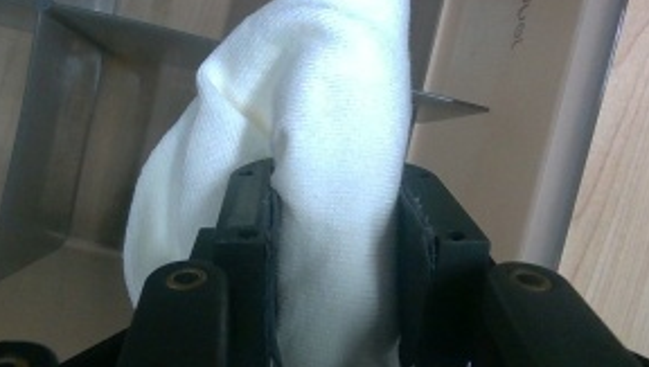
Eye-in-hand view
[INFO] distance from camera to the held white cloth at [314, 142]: 90 millimeters
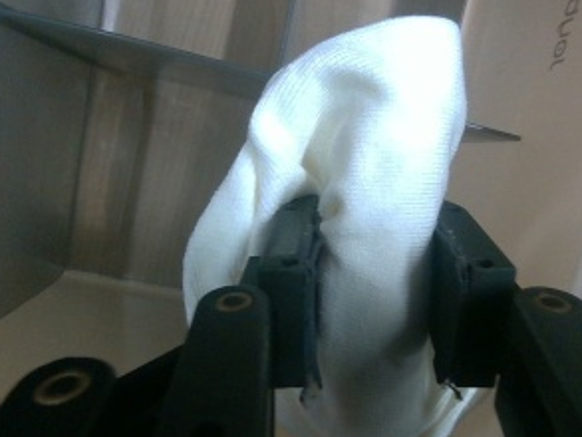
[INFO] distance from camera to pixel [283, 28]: 139 millimeters
